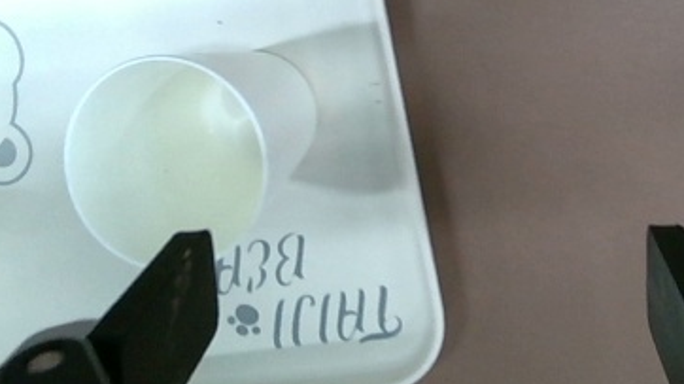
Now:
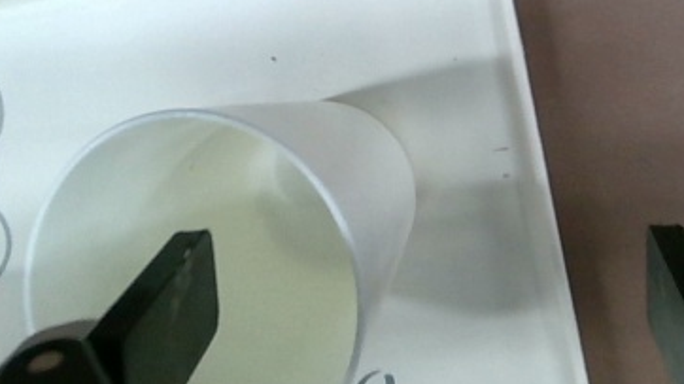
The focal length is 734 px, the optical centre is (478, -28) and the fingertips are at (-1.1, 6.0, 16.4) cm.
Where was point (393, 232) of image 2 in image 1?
[295, 134]
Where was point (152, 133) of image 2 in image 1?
[136, 72]
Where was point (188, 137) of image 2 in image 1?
[161, 73]
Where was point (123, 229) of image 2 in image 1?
[117, 137]
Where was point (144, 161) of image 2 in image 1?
[131, 92]
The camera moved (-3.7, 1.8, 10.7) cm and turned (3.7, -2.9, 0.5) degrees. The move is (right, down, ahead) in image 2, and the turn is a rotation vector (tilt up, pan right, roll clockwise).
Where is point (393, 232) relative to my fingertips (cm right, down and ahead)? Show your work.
In image 1: (295, 134)
Lens distortion: small
Corrected for the turn = (295, 134) rotated by (-3.7, 2.9, -0.5) degrees = (333, 184)
Parallax in x = 333 − 393 = -60 px
Pixels from centre = 333 − 478 = -145 px
Depth = (focal length × move right − pixels from centre × move ahead) / parallax = (734 × (-3.7) − (-145) × 10.7) / (-60) = (-2715.8 − (-1551.5)) / (-60) = -1164.3 / (-60) = 19.4 cm
Right of the camera = (x − centre x) × depth / focal length = (393 − 478) × 19.4 / 734 = -2.2 cm
Down from the camera = (y − centre y) × depth / focal length = (232 − (-28)) × 19.4 / 734 = 6.9 cm
Offset = (right, down, depth) − fingertips = (-2.2, 6.9, 19.4) − (-1.1, 6.0, 16.4) = (-1.1, 0.9, 3.0) cm
If I closed now, would that point be between the fingertips? no
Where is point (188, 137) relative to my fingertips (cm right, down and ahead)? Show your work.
In image 1: (161, 73)
Lens distortion: small, but there's too little parallax to triangulate reliably
Estimated depth ≈ 19.7 cm
Right of the camera = (x − centre x) × depth / focal length = (188 − 478) × 19.7 / 734 = -7.8 cm
Down from the camera = (y − centre y) × depth / focal length = (137 − (-28)) × 19.7 / 734 = 4.4 cm
Offset = (right, down, depth) − fingertips = (-7.8, 4.4, 19.7) − (-1.1, 6.0, 16.4) = (-6.7, -1.6, 3.3) cm
If I closed now, would that point be between the fingertips? no
